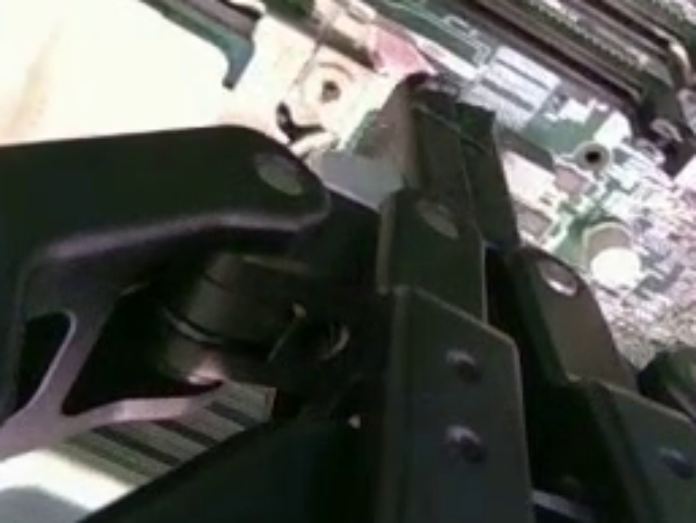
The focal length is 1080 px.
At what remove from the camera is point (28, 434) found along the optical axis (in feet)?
0.328

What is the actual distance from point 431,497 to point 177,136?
5.3cm

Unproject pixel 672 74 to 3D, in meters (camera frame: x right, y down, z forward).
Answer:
(0.049, -0.028, 0.160)

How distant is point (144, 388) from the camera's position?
111 mm

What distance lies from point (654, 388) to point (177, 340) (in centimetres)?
5.3

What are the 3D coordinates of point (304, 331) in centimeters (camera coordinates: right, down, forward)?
(-0.5, 0.7, 11.5)

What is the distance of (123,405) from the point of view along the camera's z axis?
10.9cm

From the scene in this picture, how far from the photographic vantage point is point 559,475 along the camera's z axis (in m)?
0.101

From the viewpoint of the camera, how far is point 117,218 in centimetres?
9.7

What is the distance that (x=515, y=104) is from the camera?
0.572 ft

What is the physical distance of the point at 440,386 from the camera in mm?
91

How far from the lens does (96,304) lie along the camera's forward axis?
100 millimetres

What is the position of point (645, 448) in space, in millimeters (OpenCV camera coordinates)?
(26, 16, 94)

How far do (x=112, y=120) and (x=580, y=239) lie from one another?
0.083 m

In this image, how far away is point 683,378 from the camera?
0.397ft
